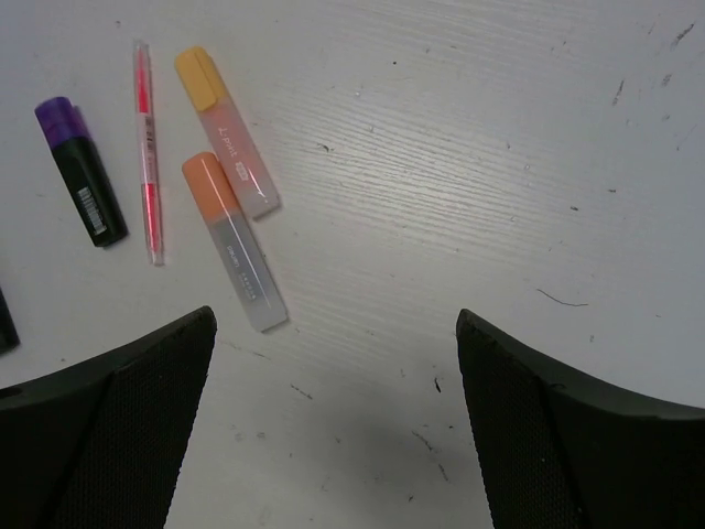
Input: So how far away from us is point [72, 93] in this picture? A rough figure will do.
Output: Approximately 31 cm.
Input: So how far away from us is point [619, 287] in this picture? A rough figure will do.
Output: Approximately 24 cm.
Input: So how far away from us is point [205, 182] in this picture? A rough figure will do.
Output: Approximately 27 cm.
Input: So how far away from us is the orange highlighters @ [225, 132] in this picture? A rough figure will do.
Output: Approximately 27 cm.
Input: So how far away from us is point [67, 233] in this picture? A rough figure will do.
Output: Approximately 31 cm.
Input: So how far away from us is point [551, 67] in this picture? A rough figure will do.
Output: Approximately 25 cm.
